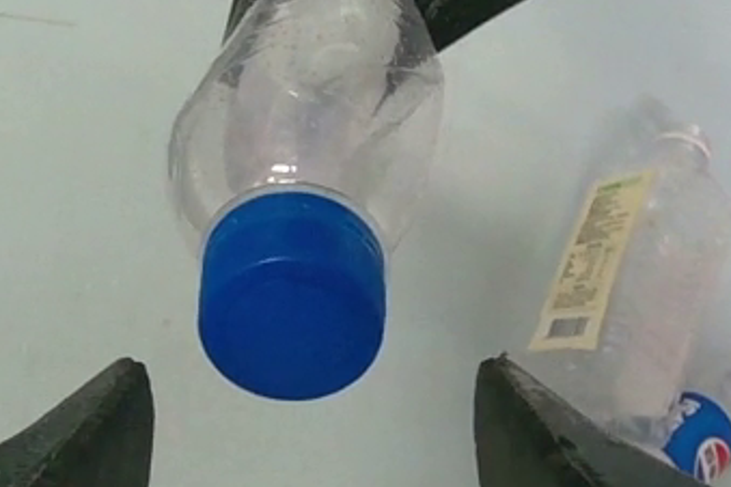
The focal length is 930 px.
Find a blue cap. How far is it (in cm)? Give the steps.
Location: (290, 289)
Opposite edges: (292, 192), (292, 399)
Apparent size = 399 - 192 = 207 px
Actual size: about 3.3 cm
Depth = focal length * actual size / apparent size = 930 * 3.3 / 207 = 14.8 cm
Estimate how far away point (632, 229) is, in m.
0.574
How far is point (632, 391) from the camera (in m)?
0.565
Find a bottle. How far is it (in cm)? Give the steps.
Location: (309, 117)
Opposite edges: (190, 98), (429, 165)
Apparent size = sqrt((429 - 190)^2 + (165 - 98)^2) = 248 px
Actual size: about 4.8 cm
Depth = focal length * actual size / apparent size = 930 * 4.8 / 248 = 18.0 cm
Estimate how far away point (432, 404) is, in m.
0.544
